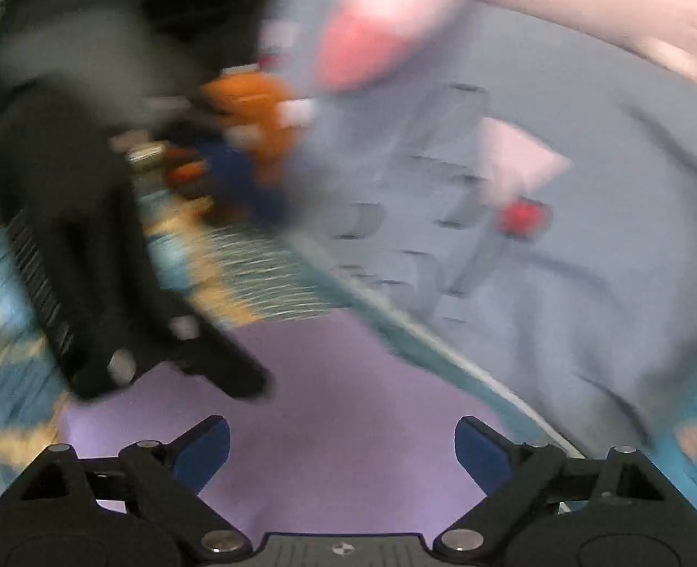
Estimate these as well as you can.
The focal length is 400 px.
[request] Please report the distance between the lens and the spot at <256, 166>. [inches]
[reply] 20.6in
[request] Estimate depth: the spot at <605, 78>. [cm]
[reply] 38.1cm
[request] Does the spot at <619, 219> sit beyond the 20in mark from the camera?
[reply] Nope
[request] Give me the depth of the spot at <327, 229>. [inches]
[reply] 23.2in
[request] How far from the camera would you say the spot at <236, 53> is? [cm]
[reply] 70.5cm
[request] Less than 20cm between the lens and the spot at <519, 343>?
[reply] Nope
